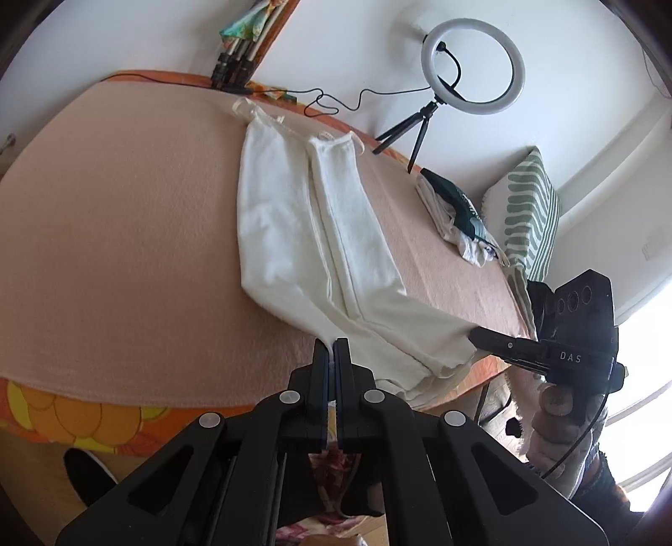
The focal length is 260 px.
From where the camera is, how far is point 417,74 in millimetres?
472

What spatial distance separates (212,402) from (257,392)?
0.04 metres

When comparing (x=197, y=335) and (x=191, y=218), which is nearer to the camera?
(x=197, y=335)

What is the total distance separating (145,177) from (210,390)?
0.718 feet

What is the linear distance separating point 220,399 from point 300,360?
7.4cm

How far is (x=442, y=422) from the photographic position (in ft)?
0.21

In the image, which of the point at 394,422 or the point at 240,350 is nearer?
the point at 394,422

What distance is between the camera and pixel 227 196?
25.2cm

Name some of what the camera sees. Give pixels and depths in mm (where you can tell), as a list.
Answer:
- tripod (473,67)
- peach blanket (118,218): 168 mm
- striped cushion (529,206): 734 mm

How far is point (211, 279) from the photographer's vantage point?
19.7cm

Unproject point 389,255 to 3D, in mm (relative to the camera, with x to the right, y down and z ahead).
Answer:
(74, -28, 326)

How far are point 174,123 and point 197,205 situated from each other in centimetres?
17.4

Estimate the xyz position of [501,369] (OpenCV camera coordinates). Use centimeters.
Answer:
(32.6, 17.6, 39.8)

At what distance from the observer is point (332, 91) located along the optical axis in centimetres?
50.3

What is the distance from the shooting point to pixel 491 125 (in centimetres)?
61.5

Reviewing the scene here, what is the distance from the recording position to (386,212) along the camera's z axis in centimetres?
41.6

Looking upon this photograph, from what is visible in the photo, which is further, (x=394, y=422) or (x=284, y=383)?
(x=284, y=383)

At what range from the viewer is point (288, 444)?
0.212ft
